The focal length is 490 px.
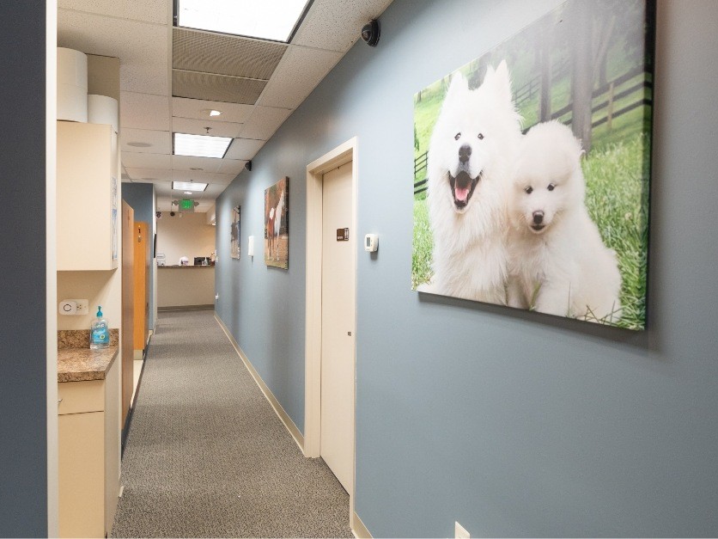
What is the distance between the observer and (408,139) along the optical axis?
6.57ft

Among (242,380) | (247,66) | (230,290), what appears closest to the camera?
(247,66)

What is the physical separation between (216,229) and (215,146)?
17.8 feet

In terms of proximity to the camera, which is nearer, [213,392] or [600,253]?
[600,253]

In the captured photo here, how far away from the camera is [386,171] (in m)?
2.21

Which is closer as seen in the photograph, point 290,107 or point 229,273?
point 290,107

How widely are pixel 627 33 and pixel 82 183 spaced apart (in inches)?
93.5

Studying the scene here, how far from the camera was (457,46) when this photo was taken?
1.67m

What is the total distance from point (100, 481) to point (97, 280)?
1097 mm

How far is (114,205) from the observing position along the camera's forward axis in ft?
8.68

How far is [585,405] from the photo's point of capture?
1.15 metres

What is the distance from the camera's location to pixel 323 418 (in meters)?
3.38

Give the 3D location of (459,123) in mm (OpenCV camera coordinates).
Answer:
(323, -471, 1602)

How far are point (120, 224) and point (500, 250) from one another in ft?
7.89

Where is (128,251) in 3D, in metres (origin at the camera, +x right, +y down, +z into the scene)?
(-1.77, -0.14, 3.77)

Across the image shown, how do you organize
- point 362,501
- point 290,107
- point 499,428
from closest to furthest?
point 499,428
point 362,501
point 290,107

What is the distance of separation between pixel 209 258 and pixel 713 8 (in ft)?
46.8

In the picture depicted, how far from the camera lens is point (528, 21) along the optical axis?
4.41 ft

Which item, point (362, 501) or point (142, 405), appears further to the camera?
point (142, 405)

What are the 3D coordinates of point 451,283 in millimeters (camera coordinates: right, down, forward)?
(306, 46, 1645)

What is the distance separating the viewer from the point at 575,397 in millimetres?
1184

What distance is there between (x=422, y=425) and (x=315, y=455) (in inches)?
69.4

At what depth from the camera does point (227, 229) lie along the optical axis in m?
8.32
